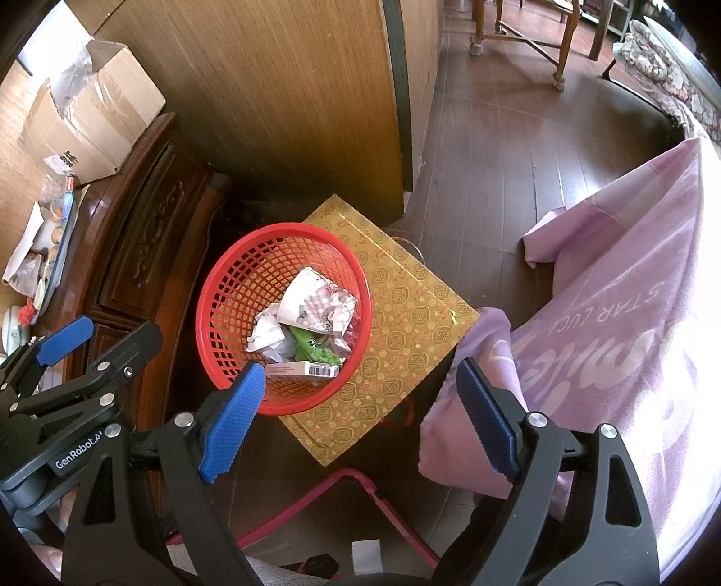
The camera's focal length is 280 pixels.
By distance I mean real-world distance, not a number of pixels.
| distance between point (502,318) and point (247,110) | 656 millimeters. |
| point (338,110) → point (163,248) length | 406 millimeters. |
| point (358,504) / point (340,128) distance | 777 millimeters. |
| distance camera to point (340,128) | 429 millimeters. |
